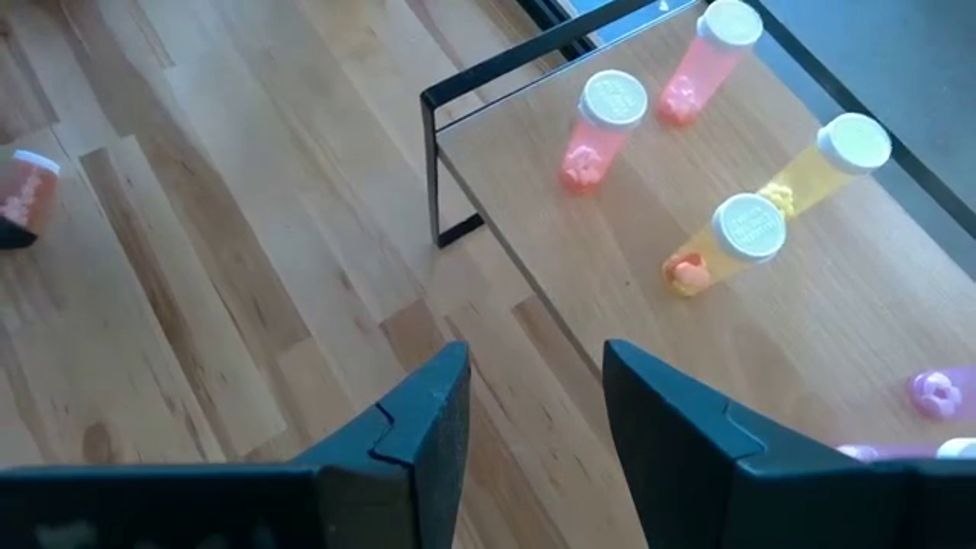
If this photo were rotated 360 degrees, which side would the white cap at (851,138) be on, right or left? right
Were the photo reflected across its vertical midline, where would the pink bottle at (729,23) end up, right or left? left
